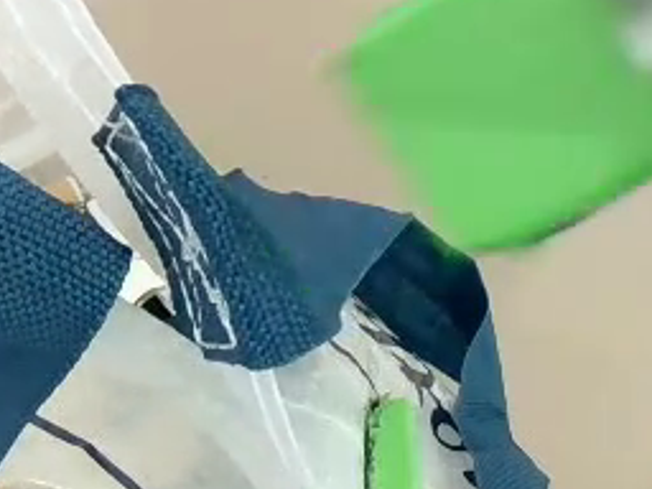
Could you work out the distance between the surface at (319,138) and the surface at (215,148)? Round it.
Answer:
5 cm.
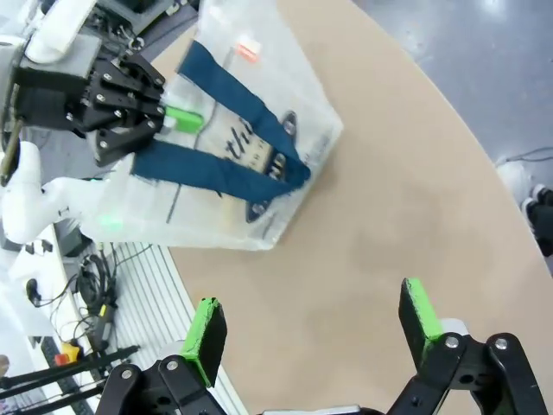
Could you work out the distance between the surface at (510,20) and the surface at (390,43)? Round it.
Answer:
145 cm.
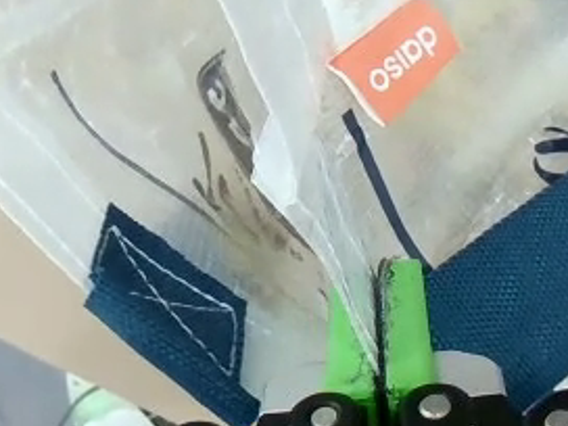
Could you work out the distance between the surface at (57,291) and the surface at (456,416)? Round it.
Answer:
55 cm.
